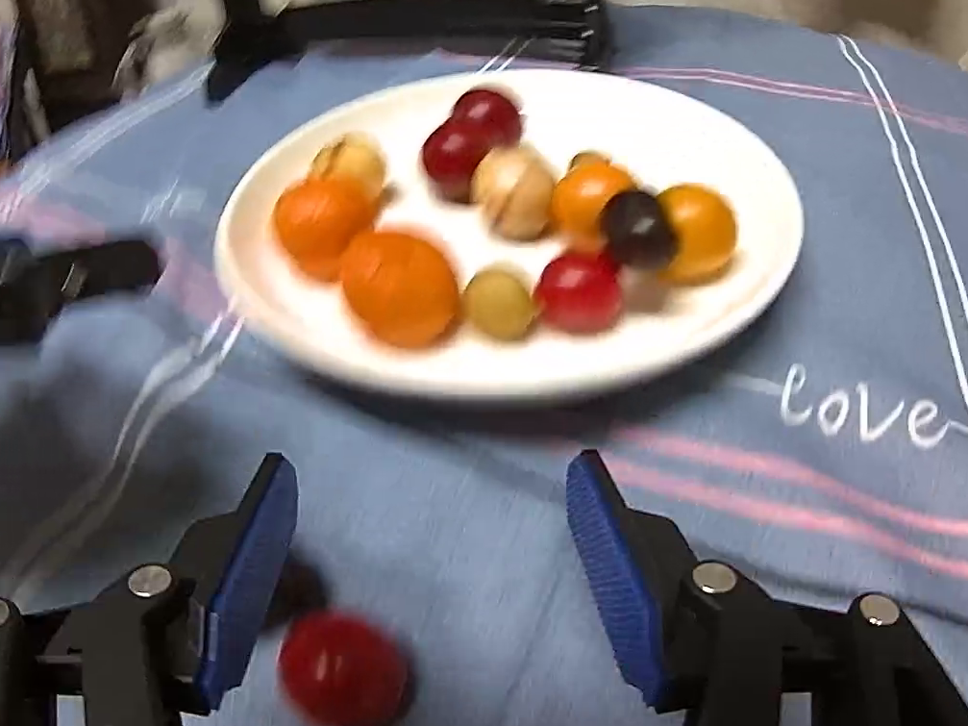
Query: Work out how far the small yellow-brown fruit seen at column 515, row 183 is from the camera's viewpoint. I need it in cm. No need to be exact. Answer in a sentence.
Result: The estimated depth of the small yellow-brown fruit seen at column 515, row 183 from the camera is 24 centimetres.
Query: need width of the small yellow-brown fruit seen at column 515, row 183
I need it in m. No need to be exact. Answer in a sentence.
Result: In reality, the small yellow-brown fruit seen at column 515, row 183 is 0.03 metres wide.
